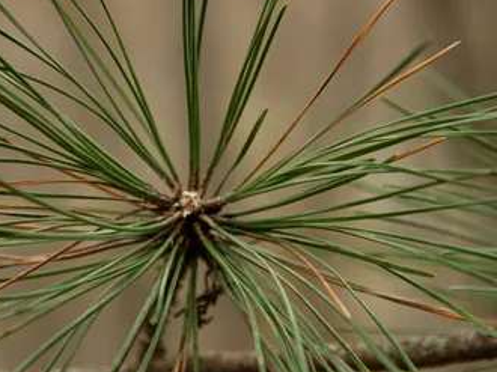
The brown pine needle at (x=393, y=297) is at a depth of 32.5 centimetres.
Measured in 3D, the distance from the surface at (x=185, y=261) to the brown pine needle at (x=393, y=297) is 5.7 centimetres.
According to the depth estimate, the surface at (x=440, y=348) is 34.2 centimetres from the camera.
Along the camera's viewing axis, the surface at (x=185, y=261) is 33.6 centimetres out.
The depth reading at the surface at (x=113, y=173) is 33.0 centimetres.
